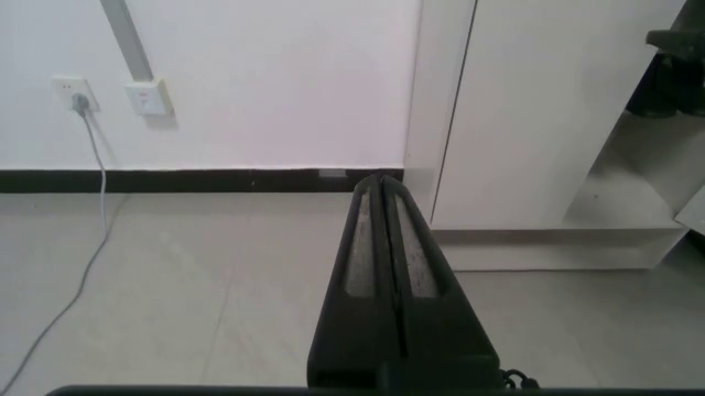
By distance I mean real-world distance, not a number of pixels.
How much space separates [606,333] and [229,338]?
619mm

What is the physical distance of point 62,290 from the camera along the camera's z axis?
0.636 m

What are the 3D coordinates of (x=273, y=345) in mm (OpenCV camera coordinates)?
(-118, 227, 565)

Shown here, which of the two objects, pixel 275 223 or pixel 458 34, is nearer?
pixel 458 34

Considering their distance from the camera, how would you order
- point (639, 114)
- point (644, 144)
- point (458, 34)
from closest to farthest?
point (458, 34) < point (639, 114) < point (644, 144)

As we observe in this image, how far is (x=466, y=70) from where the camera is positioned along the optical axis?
405 millimetres

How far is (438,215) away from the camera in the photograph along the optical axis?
0.555 meters

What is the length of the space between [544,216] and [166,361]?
0.631 meters

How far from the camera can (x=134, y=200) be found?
0.787m

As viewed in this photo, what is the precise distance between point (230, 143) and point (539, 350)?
67.3cm

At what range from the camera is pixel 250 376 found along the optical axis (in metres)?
0.531

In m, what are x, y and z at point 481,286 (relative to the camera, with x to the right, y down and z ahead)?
(0.241, 0.153, 0.648)

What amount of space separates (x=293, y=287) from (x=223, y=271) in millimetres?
138

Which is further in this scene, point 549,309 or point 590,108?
point 549,309

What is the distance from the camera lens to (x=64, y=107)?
0.683 metres

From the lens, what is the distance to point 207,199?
2.596 feet

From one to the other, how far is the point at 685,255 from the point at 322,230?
2.378 feet

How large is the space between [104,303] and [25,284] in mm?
162

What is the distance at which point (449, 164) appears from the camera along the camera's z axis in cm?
49.1

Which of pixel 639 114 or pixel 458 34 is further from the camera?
pixel 639 114

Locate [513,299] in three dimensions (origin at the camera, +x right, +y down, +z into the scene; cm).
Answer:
(29.1, 17.2, 63.0)

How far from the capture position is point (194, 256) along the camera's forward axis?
2.251 feet

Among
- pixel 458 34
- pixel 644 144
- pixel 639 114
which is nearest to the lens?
pixel 458 34
